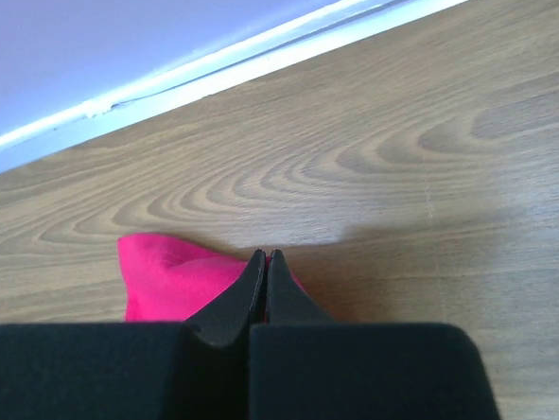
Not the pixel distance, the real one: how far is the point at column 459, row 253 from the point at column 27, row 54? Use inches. Roughly 10.1 inches in a straight line.
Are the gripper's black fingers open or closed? The gripper is closed, with its fingertips together.
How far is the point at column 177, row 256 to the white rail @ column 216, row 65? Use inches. roughly 4.8 inches
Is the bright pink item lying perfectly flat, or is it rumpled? It is rumpled.
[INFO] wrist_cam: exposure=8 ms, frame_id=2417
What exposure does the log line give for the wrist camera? The log line gives an exposure of 8 ms.
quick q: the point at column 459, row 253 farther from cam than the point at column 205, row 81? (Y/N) N
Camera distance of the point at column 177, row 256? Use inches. It's roughly 9.3 inches from the lens.
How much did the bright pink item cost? Can't tell from the photo.
